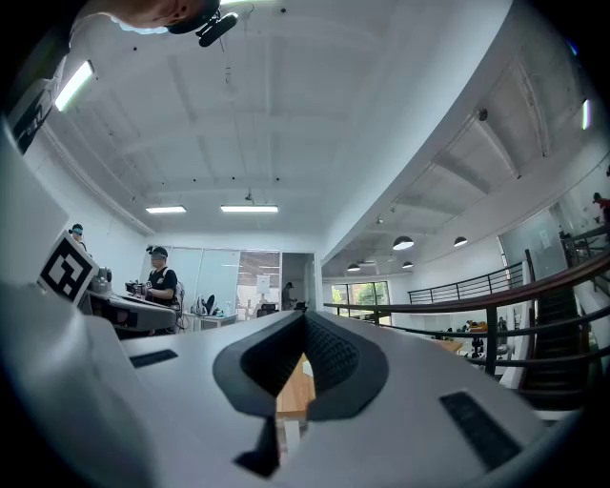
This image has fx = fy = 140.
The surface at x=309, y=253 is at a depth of 3.7 metres.
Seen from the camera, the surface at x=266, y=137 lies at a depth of 2.1 metres.
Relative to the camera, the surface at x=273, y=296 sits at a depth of 3.2 metres.
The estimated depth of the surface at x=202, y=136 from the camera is 1.9 metres.
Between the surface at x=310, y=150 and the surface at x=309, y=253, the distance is 2.4 metres.
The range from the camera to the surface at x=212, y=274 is 3.1 metres.
